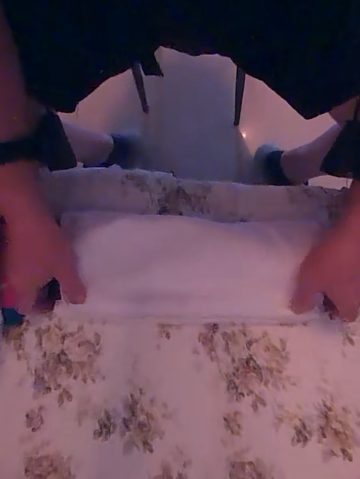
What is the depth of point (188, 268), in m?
0.474
